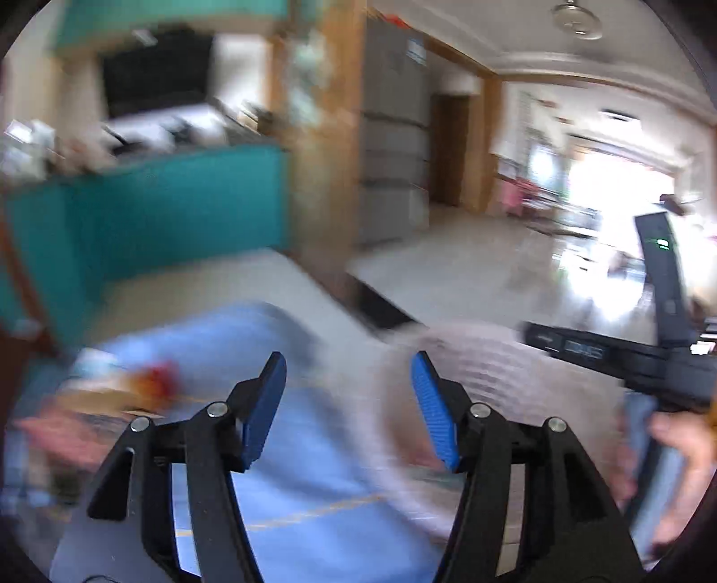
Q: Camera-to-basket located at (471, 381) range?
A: Approx. 34.8 centimeters.
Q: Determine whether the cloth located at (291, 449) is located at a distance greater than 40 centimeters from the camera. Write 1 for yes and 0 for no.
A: 0
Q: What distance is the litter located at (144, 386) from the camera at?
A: Approx. 23.5 centimeters.
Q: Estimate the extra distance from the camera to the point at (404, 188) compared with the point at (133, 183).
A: Approx. 81.7 centimeters.
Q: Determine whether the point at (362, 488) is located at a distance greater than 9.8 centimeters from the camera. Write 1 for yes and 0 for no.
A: 1
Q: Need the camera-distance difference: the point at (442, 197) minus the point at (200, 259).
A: Approx. 292.2 centimeters.
